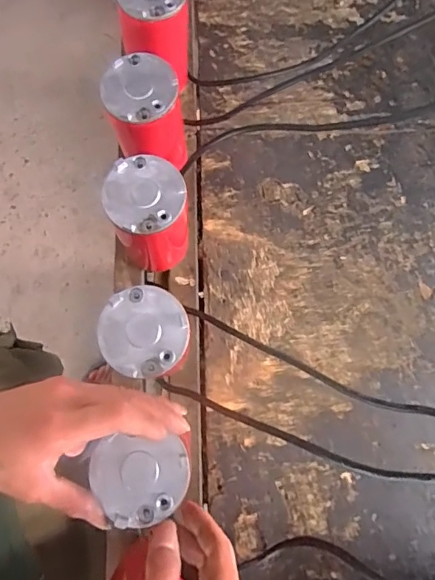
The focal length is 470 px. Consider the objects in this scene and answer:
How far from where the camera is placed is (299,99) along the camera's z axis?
0.633 m

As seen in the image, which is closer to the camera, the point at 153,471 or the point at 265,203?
the point at 153,471

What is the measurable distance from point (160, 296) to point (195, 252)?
195 millimetres

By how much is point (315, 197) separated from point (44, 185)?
1.099 meters

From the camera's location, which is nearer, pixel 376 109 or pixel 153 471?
pixel 153 471

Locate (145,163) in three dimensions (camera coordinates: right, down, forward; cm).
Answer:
(-6.7, -12.1, 42.3)

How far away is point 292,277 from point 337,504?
0.251 m

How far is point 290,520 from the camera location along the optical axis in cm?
54.0

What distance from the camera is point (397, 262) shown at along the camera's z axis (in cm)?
59.7

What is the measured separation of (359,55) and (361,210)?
0.790 ft

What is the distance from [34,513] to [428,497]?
1.349 feet

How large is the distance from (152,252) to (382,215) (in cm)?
29.9

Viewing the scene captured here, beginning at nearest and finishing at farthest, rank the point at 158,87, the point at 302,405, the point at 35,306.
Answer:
the point at 158,87
the point at 302,405
the point at 35,306

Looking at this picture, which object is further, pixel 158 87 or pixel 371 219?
pixel 371 219

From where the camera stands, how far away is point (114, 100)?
1.425 ft

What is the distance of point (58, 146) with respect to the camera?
145.0cm

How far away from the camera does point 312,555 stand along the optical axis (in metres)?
0.538

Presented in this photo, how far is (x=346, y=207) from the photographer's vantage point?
60.6cm

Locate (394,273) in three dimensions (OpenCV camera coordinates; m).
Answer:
(0.218, -0.027, 0.594)

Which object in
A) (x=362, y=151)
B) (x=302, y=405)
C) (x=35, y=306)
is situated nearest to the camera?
(x=302, y=405)

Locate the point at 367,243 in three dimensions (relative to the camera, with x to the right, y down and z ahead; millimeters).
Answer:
(188, -66, 599)

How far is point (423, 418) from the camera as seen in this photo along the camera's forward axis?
0.568 meters

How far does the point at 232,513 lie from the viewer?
1.768ft
